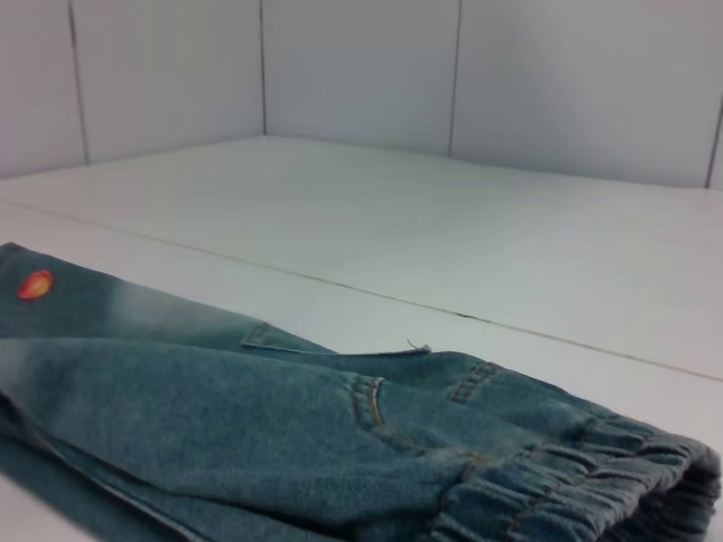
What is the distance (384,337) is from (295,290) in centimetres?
10.9

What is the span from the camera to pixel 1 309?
1.478ft

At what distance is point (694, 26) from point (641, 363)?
60.4 cm

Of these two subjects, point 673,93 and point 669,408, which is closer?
point 669,408

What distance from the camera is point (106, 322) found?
1.416 feet

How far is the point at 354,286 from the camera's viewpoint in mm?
543

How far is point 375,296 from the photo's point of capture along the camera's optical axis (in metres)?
0.523

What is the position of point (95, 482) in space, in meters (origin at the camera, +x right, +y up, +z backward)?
(-0.117, -0.090, -0.295)

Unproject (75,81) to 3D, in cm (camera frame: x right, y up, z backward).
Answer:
(-39.6, 25.8, -93.2)

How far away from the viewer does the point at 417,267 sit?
592mm

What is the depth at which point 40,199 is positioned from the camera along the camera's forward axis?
0.811 meters

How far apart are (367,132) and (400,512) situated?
0.919m

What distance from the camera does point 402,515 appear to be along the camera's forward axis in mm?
260

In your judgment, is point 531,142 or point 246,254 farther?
point 531,142

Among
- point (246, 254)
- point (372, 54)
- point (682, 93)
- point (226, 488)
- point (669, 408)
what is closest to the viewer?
point (226, 488)

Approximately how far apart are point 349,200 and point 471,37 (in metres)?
0.349

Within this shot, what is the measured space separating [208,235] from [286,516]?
0.440 m

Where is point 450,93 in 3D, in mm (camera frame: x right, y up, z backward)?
(122, 271, -1032)

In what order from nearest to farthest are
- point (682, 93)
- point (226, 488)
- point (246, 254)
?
point (226, 488), point (246, 254), point (682, 93)

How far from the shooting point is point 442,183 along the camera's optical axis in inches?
36.04

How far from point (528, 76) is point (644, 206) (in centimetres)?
26.5

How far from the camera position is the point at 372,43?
107.2cm
